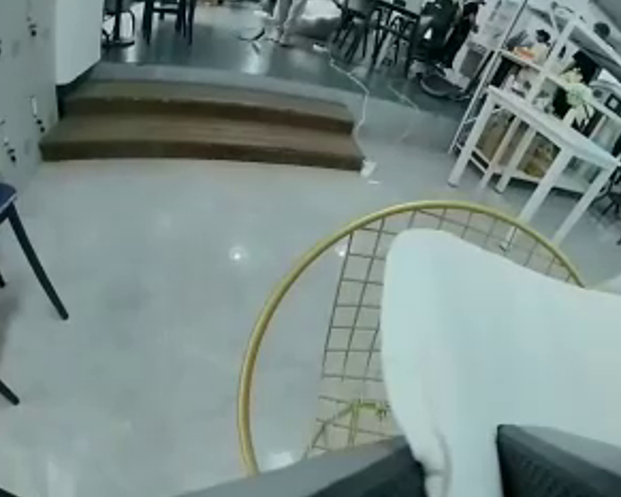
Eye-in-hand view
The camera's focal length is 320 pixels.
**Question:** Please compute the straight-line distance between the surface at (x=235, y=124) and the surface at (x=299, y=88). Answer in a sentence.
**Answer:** A string stretched from the surface at (x=235, y=124) to the surface at (x=299, y=88) would measure 0.60 meters.

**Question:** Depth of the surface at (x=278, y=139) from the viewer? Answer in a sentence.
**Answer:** In this image, the depth of the surface at (x=278, y=139) is roughly 1.90 meters.

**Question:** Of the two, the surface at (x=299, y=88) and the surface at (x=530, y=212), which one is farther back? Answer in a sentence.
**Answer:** Given the surface at (x=299, y=88) and the surface at (x=530, y=212), the farther one from the lens is the surface at (x=299, y=88).

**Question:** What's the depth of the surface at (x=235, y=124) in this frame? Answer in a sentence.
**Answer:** The range from the camera to the surface at (x=235, y=124) is 1.95 meters.

